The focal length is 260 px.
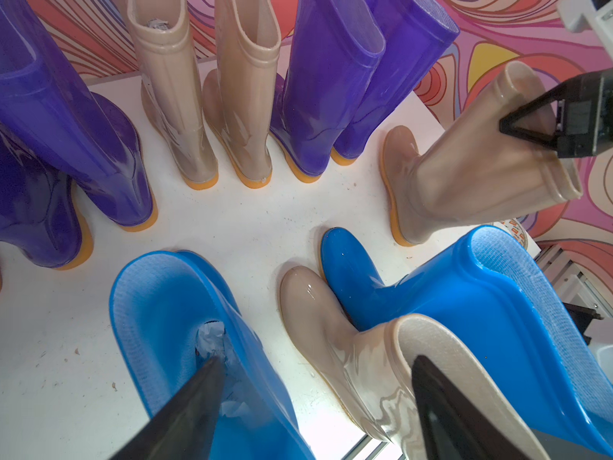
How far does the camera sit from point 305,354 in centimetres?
36.8

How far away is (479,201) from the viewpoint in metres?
0.346

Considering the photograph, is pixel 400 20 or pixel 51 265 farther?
pixel 51 265

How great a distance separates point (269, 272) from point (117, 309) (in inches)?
11.64

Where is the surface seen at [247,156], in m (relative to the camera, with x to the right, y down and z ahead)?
(-0.089, -0.104, 0.395)

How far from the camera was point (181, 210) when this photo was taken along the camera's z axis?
0.431 metres

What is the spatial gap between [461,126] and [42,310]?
598 millimetres

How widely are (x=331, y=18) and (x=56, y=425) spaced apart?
52.5cm

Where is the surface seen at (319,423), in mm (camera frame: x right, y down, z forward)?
(19, 251, 360)

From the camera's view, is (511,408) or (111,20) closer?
(511,408)

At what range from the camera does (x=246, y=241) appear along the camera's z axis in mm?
433

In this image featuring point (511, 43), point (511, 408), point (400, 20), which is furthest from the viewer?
point (511, 43)

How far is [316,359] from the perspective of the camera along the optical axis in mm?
354

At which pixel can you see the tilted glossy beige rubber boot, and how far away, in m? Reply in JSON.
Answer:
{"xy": [465, 175], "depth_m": 0.354}

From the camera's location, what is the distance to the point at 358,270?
1.280ft

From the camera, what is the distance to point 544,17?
1.458ft

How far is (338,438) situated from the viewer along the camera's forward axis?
35.7 centimetres

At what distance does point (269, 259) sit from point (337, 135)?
0.214 m
